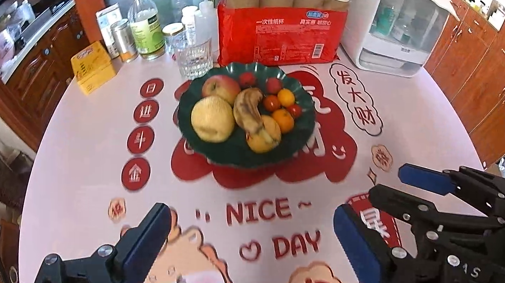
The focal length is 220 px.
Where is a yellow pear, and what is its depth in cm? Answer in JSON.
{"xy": [212, 119], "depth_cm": 29.7}
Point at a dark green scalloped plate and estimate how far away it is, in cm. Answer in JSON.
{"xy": [234, 152], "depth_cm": 33.5}
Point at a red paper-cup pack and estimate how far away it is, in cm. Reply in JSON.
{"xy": [277, 15], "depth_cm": 34.7}
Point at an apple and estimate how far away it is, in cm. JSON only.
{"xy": [224, 86], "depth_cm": 34.1}
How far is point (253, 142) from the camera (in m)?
0.316
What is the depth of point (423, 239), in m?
0.078
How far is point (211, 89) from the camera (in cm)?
34.6
